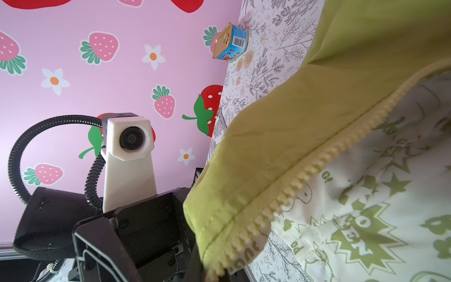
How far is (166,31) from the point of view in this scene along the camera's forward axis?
51.8cm

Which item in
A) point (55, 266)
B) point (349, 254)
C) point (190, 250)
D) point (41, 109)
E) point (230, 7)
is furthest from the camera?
point (230, 7)

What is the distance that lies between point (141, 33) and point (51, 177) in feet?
1.554

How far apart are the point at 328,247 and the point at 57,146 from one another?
0.659 m

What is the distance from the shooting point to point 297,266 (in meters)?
0.261

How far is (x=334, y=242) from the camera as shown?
0.170 metres

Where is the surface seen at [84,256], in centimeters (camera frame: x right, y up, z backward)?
(-8.9, -6.9, -10.7)

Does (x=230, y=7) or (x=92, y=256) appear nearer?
(x=92, y=256)

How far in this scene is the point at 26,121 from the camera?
0.443 meters

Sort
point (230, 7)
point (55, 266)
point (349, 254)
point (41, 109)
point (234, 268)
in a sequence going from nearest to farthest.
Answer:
point (234, 268) → point (349, 254) → point (55, 266) → point (41, 109) → point (230, 7)

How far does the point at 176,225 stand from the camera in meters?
0.151

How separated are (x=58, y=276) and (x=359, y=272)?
371 millimetres

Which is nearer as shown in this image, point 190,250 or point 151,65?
point 190,250

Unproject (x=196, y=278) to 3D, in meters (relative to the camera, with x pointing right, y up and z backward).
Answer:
(-0.011, -0.047, -0.066)

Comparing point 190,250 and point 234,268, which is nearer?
point 234,268

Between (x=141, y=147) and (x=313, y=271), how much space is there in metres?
0.189

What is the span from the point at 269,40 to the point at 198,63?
262 mm

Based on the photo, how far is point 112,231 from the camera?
0.362ft

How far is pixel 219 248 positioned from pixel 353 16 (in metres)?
0.210

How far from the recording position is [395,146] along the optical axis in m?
0.151

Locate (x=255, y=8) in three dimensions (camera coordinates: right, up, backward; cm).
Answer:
(6.7, 29.0, -45.1)

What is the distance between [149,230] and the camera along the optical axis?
138 mm

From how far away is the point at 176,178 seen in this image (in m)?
0.665
